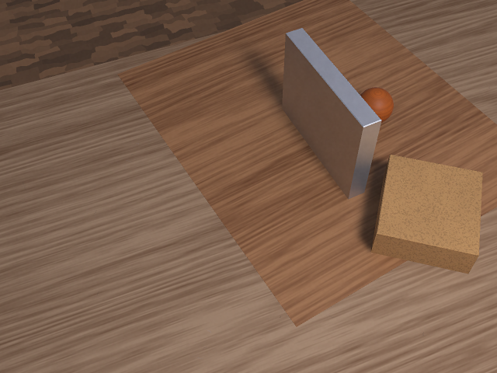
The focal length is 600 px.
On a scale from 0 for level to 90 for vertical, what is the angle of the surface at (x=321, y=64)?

0 deg

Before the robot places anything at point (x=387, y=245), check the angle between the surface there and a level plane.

90 deg

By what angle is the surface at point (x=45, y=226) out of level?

0 deg

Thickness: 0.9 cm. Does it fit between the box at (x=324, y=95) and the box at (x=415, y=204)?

Yes

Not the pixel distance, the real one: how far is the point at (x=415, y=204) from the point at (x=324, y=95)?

14.3 cm

